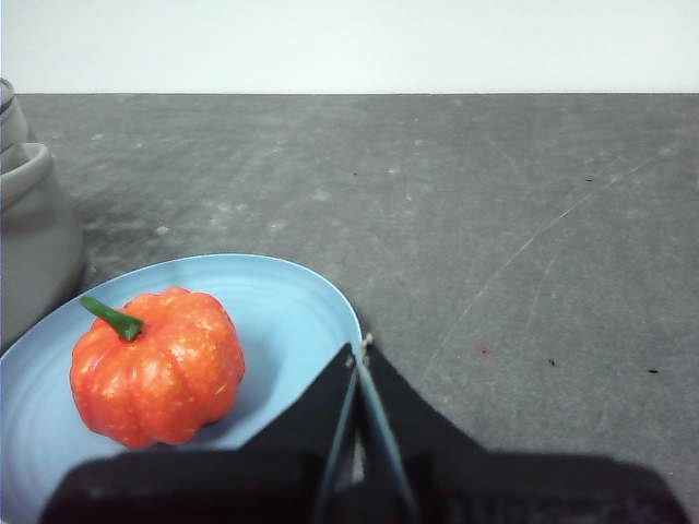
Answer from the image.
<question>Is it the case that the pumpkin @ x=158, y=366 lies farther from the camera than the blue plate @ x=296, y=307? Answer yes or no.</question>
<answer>no</answer>
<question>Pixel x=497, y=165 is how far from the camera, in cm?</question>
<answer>The camera is 50.0 centimeters from pixel x=497, y=165.</answer>
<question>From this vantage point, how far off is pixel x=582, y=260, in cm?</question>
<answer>It's 35.8 centimeters away.</answer>
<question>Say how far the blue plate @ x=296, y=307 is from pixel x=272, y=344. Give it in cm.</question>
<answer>About 3.3 centimeters apart.</answer>
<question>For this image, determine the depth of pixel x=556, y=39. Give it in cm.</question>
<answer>The depth is 65.1 centimeters.</answer>
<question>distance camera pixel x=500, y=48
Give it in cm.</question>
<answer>Close to 67.2 centimeters.</answer>
